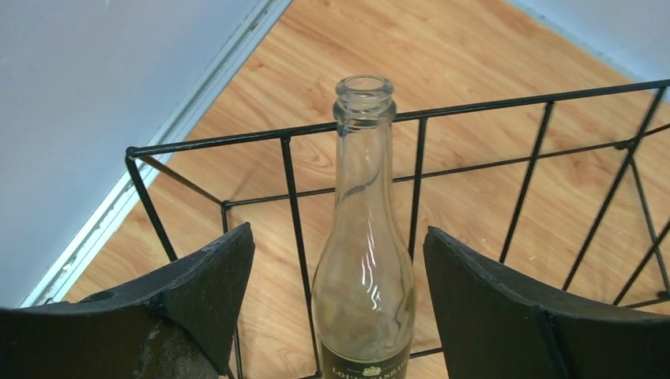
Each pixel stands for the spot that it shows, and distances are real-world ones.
Query: how far apart the spot at pixel (x=26, y=223) and the spot at pixel (x=467, y=250)
Answer in a sentence.
Result: The estimated distance from the spot at pixel (x=467, y=250) to the spot at pixel (x=26, y=223) is 41.2 centimetres.
Query: Of the spot at pixel (x=448, y=28) and the spot at pixel (x=214, y=234), which lies nearer to the camera? Answer in a sentence.
Result: The nearer to the camera, of the spot at pixel (x=448, y=28) and the spot at pixel (x=214, y=234), is the spot at pixel (x=214, y=234).
Query: Camera-wise, the spot at pixel (x=467, y=250) or the spot at pixel (x=26, y=223), which is closer? Answer in a sentence.
Result: Of the spot at pixel (x=26, y=223) and the spot at pixel (x=467, y=250), the one nearer the lens is the spot at pixel (x=467, y=250).
